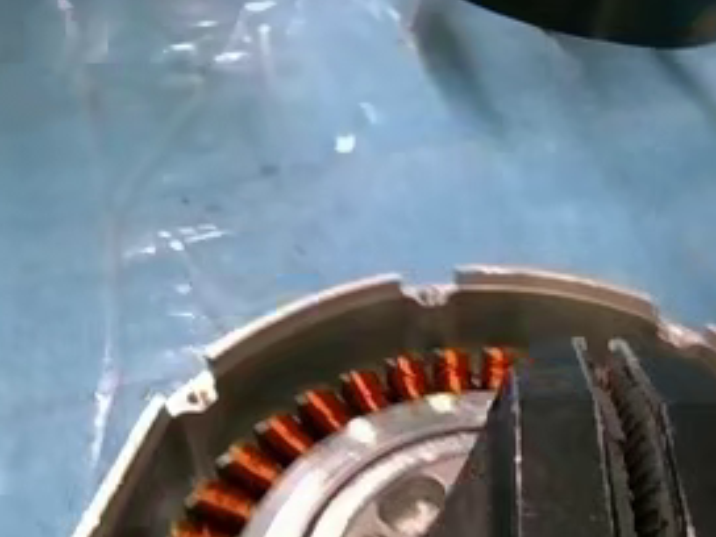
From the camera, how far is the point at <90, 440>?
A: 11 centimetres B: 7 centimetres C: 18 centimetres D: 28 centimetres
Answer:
C
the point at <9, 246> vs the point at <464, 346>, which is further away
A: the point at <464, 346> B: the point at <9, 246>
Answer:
B
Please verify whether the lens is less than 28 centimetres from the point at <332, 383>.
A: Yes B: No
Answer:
A
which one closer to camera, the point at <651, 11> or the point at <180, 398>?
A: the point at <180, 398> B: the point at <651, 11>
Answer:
A
